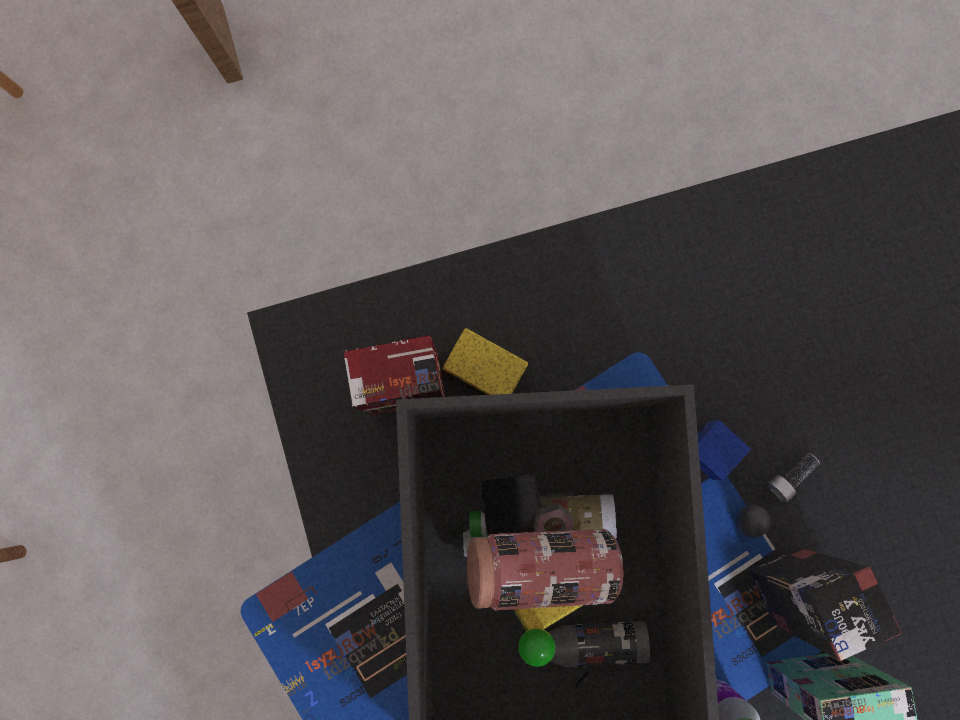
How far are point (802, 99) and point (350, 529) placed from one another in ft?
4.972

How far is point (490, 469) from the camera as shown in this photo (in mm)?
1129

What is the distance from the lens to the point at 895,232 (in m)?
1.165

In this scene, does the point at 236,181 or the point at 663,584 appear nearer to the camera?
the point at 663,584

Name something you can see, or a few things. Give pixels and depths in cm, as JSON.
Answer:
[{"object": "sponge", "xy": [484, 365], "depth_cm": 112.1}]

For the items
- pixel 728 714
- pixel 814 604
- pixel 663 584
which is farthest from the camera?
pixel 663 584

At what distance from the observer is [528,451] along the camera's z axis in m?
1.131

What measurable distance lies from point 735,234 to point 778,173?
9.8 centimetres

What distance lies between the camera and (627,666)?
1104mm

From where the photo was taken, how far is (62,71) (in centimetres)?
207.0

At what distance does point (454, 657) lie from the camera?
1105 mm

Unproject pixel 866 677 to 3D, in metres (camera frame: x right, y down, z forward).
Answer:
(0.416, 0.342, 0.987)

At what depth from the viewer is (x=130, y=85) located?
81.37 inches

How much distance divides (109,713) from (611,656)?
1.326 meters

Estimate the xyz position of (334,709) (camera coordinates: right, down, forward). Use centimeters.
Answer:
(-17.5, 42.0, 110.1)

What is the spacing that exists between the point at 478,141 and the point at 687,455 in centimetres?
129.2

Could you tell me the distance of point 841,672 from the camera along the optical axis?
1.019 m
